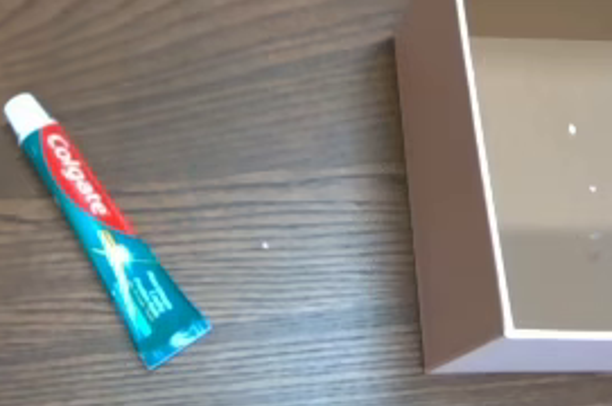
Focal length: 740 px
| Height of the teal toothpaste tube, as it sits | 2.0 centimetres. |
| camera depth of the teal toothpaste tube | 32.5 centimetres. |
